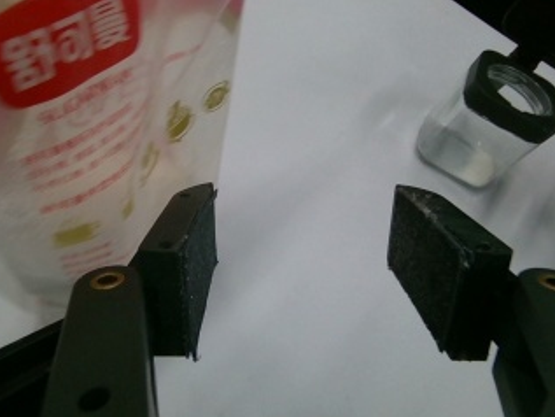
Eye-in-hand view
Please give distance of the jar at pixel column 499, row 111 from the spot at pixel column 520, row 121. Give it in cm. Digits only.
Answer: 1.7
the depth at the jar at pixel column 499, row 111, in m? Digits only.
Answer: 0.282
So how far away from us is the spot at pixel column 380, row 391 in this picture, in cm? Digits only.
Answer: 23.1
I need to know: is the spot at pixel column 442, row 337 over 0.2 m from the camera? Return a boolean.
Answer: False
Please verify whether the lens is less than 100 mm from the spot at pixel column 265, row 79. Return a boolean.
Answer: False
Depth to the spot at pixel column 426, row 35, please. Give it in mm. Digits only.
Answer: 463
